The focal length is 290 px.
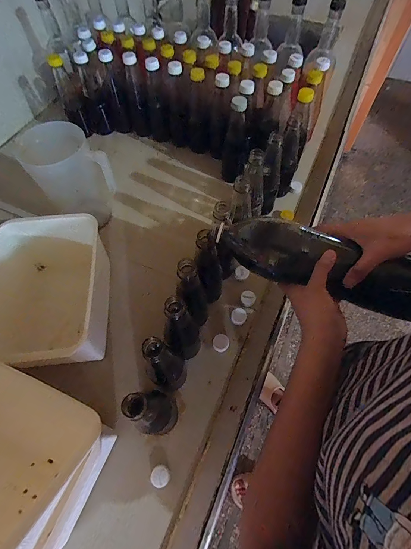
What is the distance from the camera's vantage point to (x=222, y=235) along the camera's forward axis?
0.414m

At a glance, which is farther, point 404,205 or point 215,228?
point 404,205

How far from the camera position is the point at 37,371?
0.495 meters

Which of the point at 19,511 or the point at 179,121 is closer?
the point at 19,511

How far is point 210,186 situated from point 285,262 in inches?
17.20

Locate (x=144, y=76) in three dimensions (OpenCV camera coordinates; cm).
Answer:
(-15.5, -50.5, 73.1)

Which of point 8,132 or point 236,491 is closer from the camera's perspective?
point 8,132

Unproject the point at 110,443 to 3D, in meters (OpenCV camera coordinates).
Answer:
(-0.153, 0.272, 0.462)

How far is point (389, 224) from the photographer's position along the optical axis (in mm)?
365

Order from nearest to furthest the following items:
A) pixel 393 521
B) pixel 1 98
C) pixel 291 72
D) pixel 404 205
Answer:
1. pixel 393 521
2. pixel 291 72
3. pixel 1 98
4. pixel 404 205

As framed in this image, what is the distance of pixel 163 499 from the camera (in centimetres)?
45.5

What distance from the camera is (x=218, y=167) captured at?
0.796m

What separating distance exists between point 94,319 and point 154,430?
0.250 m

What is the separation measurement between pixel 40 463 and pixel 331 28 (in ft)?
3.448

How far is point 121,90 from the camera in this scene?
77.6cm

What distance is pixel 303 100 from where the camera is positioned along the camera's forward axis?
0.629 metres

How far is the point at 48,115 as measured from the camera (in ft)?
3.093

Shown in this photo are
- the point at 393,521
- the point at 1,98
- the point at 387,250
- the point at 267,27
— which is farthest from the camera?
the point at 1,98

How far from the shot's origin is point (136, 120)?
827 millimetres

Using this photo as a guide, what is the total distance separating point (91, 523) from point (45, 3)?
1.103 m

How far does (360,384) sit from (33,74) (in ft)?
3.751

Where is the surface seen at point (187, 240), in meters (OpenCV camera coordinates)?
(-0.043, -0.083, 0.694)

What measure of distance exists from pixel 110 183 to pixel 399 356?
572mm
